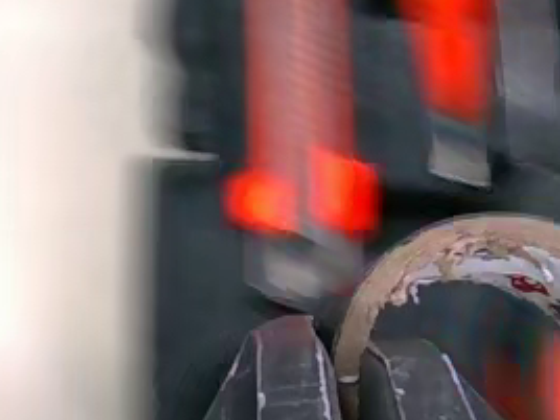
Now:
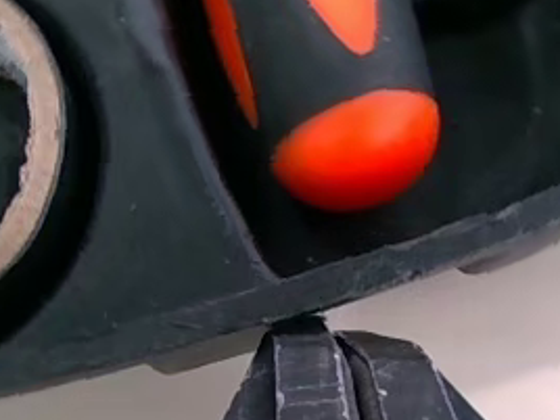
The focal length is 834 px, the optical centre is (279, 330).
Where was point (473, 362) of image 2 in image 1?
out of view
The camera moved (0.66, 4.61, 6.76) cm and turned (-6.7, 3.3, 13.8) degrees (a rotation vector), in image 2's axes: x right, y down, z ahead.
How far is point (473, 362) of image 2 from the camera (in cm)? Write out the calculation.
Same point in image 1: out of view, so can't triangulate
Estimated depth: about 12.3 cm
